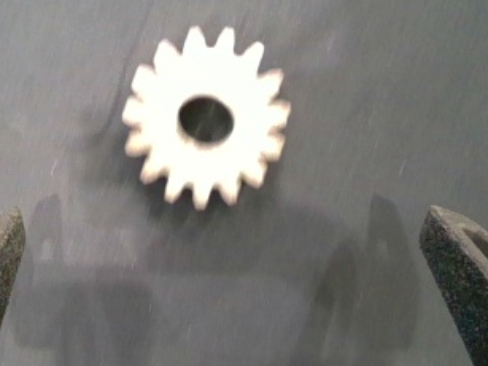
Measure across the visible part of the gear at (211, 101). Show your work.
Physical size ≈ 4.1 cm
Edge pixels: (184, 188), (233, 31)
Size in the image = √((233 − 184)² + (188 − 31)²) = 164 px
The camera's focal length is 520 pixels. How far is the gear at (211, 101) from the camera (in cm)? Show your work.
Distance = focal length × physical size / size in the image = 520 × 4.1 / 164 = 13.0 cm
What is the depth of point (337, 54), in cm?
15.1
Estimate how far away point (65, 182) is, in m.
0.163
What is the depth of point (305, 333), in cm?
17.3
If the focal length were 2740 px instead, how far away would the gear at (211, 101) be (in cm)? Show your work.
Distance = focal length × physical size / size in the image = 2740 × 4.1 / 164 = 68.5 cm
